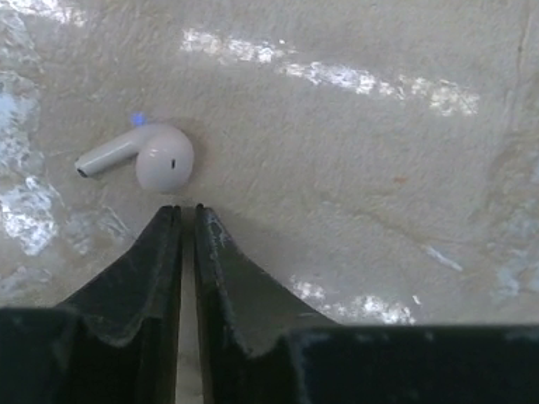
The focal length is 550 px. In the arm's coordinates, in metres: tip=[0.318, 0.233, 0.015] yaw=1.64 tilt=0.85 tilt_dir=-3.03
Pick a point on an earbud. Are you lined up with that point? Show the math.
Earbud: pixel (163, 150)
Where the gripper would land if lowered straight down: (187, 217)
Offset right in the picture: about -0.006 m
Offset up in the picture: about 0.018 m
Picture right, in the arm's axes = (cos(yaw), sin(yaw)) = (cos(1.64), sin(1.64)) = (-0.069, 0.998)
Picture up, in the arm's axes = (-sin(yaw), cos(yaw)) = (-0.998, -0.069)
Move = offset right * picture right + offset up * picture up = -0.006 * (-0.069, 0.998) + 0.018 * (-0.998, -0.069) = (-0.018, -0.007) m
Goal = tip + move = (0.318, 0.233) + (-0.018, -0.007) = (0.300, 0.226) m
Distance to move = sqrt((-0.018)^2 + (-0.007)^2) = 0.019 m
Lined up (within 0.02 m)? 0.019 < 0.02, so yes
